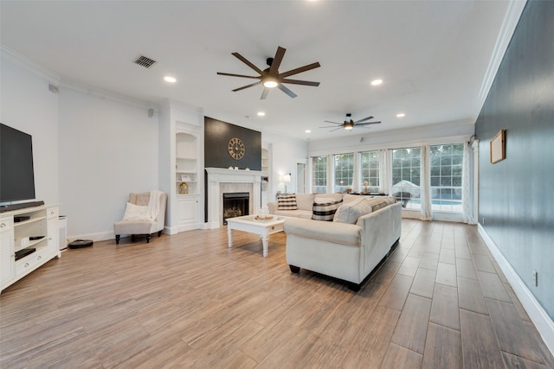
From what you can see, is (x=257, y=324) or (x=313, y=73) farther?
(x=313, y=73)

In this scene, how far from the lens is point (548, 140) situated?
163 cm

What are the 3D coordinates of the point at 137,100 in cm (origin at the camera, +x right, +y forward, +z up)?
(-300, 475, 180)

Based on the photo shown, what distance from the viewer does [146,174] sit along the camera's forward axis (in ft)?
16.3

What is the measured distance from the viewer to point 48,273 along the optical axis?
2.77m

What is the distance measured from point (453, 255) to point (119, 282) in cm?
466

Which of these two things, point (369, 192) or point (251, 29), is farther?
point (369, 192)

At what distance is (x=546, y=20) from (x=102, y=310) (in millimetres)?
4263

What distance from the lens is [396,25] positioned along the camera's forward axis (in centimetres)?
246

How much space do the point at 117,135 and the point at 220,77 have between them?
2.60 meters

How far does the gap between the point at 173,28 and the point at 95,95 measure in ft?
9.38

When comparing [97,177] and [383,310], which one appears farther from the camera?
[97,177]

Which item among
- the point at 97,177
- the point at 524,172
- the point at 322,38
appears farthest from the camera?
the point at 97,177

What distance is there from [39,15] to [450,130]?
8618 mm

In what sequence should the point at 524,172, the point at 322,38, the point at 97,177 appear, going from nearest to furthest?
the point at 524,172 → the point at 322,38 → the point at 97,177

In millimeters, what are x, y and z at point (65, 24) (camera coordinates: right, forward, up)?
(-2380, 2486, 1801)

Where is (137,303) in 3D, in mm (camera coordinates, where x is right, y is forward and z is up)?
(-1320, 2088, -1128)

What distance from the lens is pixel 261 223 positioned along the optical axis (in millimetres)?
3549

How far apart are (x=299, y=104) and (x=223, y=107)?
179cm

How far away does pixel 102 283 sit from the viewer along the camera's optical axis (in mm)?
2498

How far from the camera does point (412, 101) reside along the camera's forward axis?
4.80 m

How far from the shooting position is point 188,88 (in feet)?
13.6

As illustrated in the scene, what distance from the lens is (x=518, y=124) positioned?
2289 millimetres
